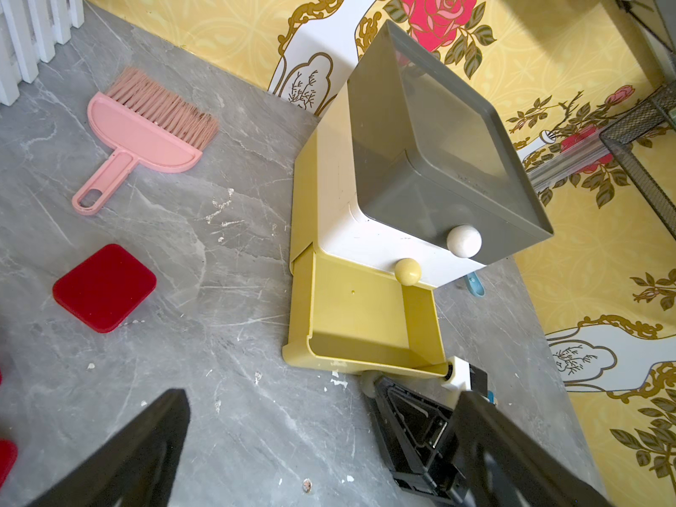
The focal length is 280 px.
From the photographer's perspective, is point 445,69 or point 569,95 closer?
point 445,69

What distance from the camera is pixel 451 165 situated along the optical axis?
0.25 m

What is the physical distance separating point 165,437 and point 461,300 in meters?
0.55

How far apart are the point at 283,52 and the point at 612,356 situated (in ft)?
2.86

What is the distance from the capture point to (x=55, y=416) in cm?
19.4

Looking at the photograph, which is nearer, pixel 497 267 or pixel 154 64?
pixel 154 64

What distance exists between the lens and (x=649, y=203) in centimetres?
61.5

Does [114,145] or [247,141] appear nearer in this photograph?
[114,145]

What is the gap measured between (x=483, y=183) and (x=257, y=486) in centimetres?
32.8

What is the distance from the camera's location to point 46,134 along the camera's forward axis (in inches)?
10.06

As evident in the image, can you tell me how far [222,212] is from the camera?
337mm

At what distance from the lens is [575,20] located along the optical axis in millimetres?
492

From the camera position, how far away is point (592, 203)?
727mm

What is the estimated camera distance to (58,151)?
0.26m

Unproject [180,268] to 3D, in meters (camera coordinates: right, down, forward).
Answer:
(-0.164, 0.014, 0.283)

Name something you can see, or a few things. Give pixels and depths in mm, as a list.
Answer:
- pulled-out bottom drawer (352, 316): 386 mm
- pale knob (368, 385): 327 mm

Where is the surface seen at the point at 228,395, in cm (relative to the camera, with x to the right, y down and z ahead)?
(-10.5, 12.6, 26.5)

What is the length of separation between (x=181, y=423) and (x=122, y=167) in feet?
0.97
